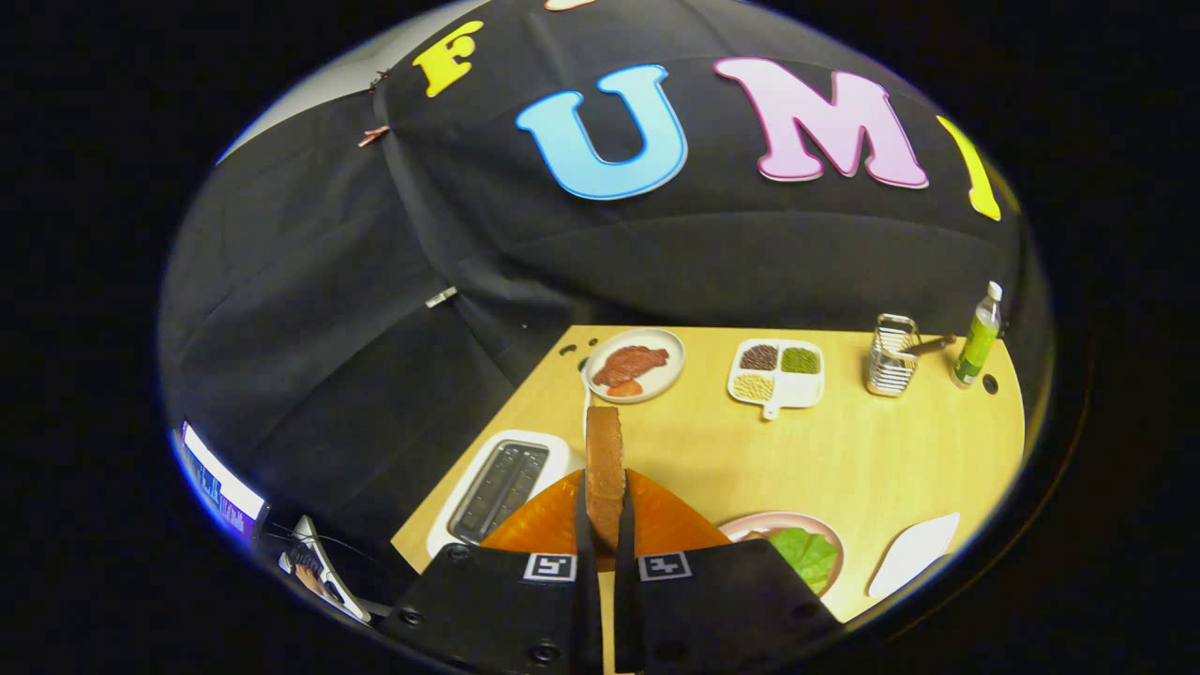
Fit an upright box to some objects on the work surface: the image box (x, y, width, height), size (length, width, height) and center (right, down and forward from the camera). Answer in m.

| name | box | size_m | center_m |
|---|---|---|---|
| white divided tray | [727, 338, 98, 82] | [0.183, 0.111, 0.021] | [0.293, 0.095, 0.442] |

